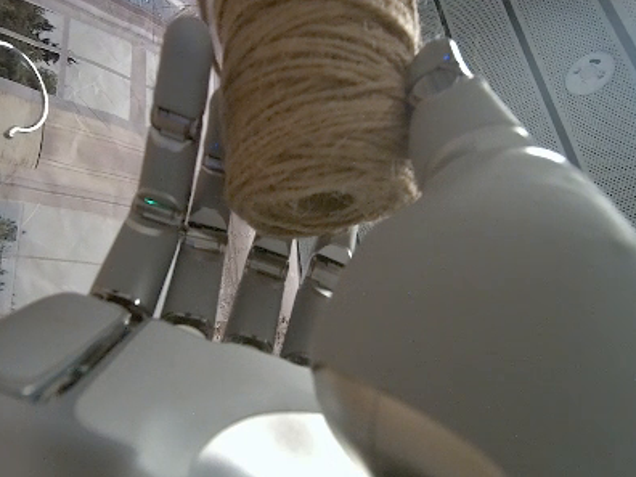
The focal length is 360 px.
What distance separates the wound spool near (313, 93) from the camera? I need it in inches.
Somewhere near 4 inches.
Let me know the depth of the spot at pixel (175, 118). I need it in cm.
About 10 centimeters.
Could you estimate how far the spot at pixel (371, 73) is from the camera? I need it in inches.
It's 4 inches away.
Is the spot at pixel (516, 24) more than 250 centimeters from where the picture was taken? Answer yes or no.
No.
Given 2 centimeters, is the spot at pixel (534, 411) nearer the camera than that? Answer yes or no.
No.
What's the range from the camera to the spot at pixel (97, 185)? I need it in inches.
Roughly 22 inches.
